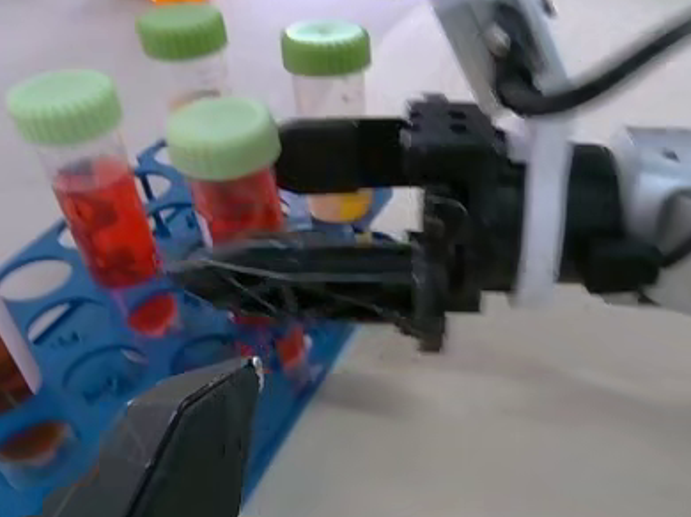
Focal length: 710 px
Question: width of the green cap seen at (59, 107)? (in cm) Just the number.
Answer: 3.3

